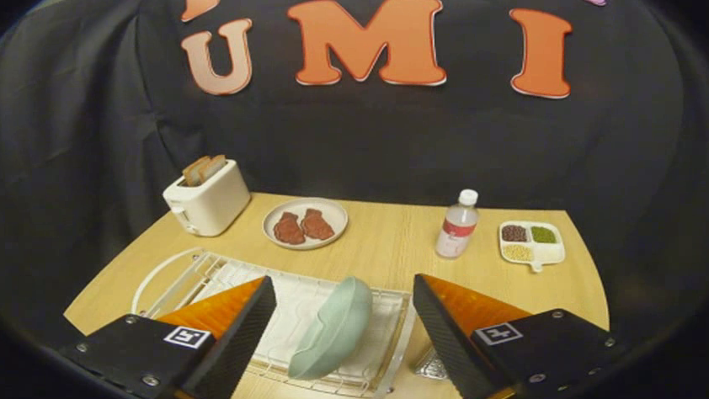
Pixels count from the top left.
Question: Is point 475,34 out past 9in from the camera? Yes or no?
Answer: Yes.

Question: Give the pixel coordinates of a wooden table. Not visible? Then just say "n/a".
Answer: 380,242

